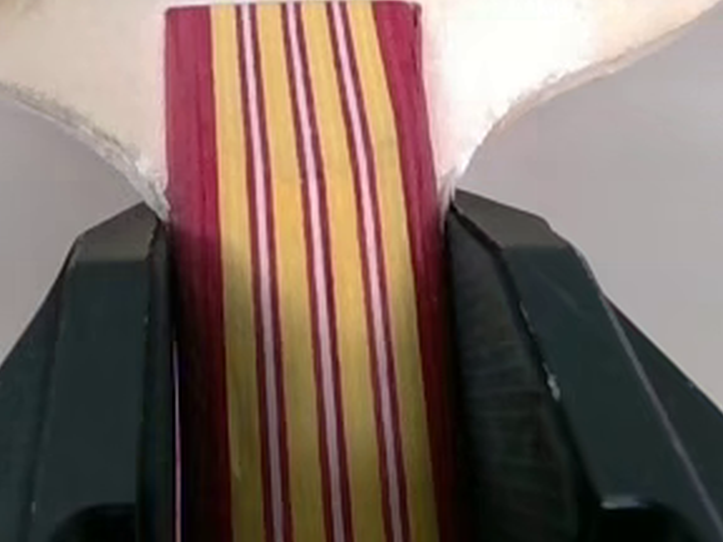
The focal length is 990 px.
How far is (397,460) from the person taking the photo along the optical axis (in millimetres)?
81

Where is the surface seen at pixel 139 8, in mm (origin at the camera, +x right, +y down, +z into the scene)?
(-21, -25, 93)

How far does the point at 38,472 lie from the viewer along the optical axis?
61mm

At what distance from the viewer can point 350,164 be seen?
0.087 metres

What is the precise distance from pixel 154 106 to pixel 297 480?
37 millimetres

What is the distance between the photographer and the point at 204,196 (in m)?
0.085

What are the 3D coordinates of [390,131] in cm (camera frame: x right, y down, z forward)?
(0.2, -1.2, 8.9)

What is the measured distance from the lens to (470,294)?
0.274ft

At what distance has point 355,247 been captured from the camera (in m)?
0.084

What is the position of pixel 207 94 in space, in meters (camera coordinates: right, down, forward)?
(-0.014, -0.016, 0.088)

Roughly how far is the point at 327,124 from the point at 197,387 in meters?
0.025

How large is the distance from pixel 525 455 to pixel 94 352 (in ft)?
0.099

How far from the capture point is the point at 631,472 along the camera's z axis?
6.6 centimetres

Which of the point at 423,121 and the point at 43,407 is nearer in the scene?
the point at 43,407

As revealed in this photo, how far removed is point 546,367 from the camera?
6.9 centimetres

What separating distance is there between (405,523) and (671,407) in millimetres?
22

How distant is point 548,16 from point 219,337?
47 millimetres

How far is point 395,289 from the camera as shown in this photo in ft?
0.277

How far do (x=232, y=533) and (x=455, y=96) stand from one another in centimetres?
4.5
